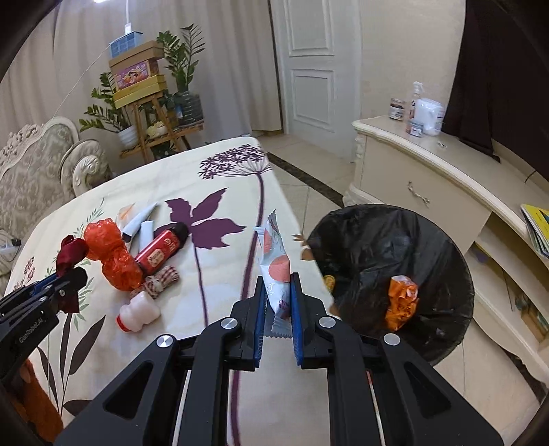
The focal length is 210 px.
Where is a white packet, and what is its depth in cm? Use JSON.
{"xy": [275, 262], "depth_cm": 11.3}
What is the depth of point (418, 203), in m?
0.690
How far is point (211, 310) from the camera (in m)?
0.153
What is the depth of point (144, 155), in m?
1.026
